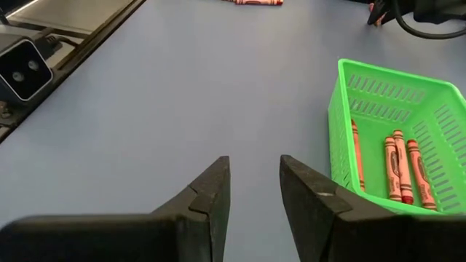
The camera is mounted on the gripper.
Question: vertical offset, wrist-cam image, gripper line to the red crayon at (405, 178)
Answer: Down: 5.7 cm.

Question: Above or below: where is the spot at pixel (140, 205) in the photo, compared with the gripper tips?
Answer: Below.

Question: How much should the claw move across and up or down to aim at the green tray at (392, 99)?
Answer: Right: 15.4 cm and up: 0.0 cm.

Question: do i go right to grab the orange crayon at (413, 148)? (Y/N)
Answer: Y.

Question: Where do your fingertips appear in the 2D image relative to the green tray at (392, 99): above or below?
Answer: Below.

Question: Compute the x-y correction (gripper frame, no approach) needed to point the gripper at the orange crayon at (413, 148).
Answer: Right: 16.5 cm and down: 4.0 cm.

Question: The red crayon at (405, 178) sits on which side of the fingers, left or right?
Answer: Right.

